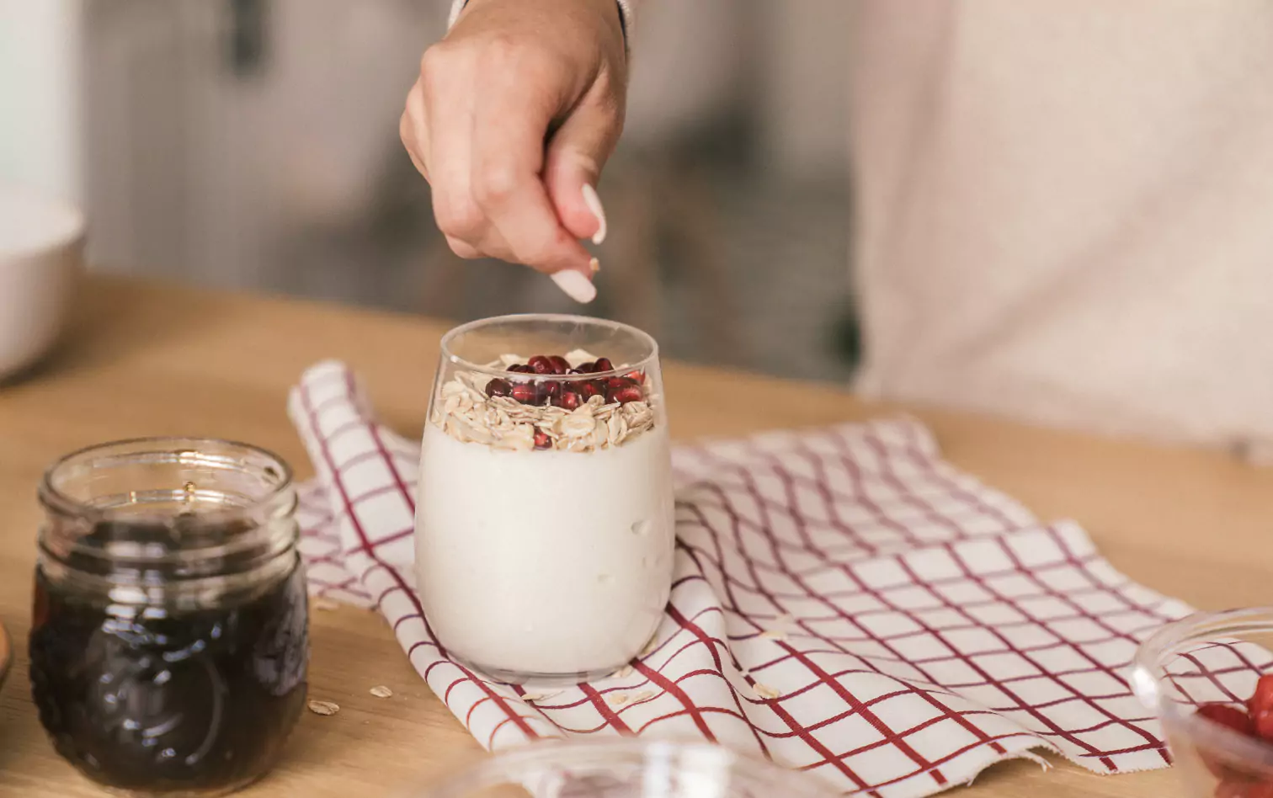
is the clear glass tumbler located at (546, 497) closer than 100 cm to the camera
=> Yes
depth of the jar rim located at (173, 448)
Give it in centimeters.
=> The range from the camera to the jar rim located at (173, 448) is 59.0 cm.
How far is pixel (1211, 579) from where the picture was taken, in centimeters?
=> In camera coordinates, pixel (1211, 579) has a depth of 75.3 cm.
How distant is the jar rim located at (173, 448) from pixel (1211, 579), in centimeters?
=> The real-world distance between pixel (1211, 579) and the jar rim located at (173, 448) is approximately 37.9 cm.
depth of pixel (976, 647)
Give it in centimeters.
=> The distance between the lens and pixel (976, 647) is 67.8 cm.
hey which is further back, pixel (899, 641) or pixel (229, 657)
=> As for pixel (899, 641) and pixel (229, 657), the farther away is pixel (899, 641).
